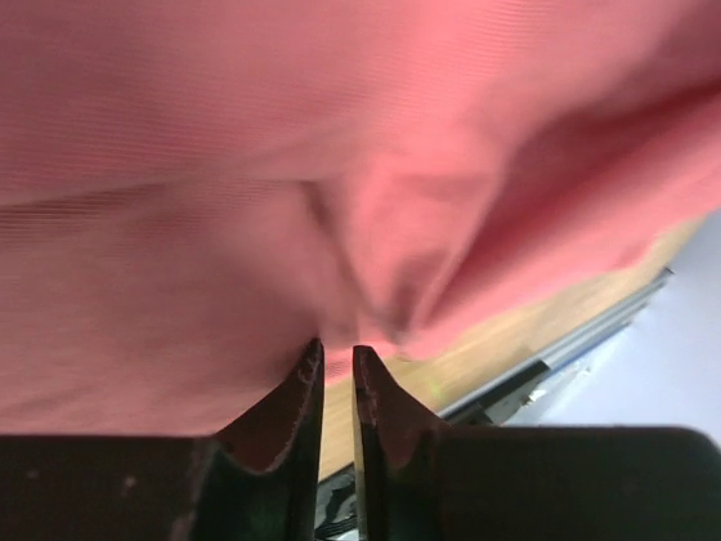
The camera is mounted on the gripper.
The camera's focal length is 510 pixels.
Please compute the straight-line distance between the point at [498, 255] and the cloth at [363, 285]. Answer in centimetres. Answer in JSON. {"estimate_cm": 4.1}
the point at [498, 255] or the point at [377, 388] nearer to camera
Answer in JSON. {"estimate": "point at [377, 388]"}
Please compare the point at [48, 304] and the cloth at [363, 285] and say which is nearer to the camera. Answer in JSON. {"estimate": "point at [48, 304]"}
How much distance lies between the point at [460, 200] and the point at [48, 304], point to point? Answer in centimetres. Answer in JSON. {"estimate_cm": 8.3}
Which is the more distant of the point at [246, 240] and the point at [210, 410]? Answer in JSON. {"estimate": "point at [210, 410]"}
Kindly provide the distance between the point at [210, 410] and the point at [377, 388]. Answer in centimetres. Answer in JSON. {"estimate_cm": 5.4}
How far does the point at [142, 392] lie from the point of view of this shot? Answer in centimetres. Answer in JSON. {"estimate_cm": 11.1}
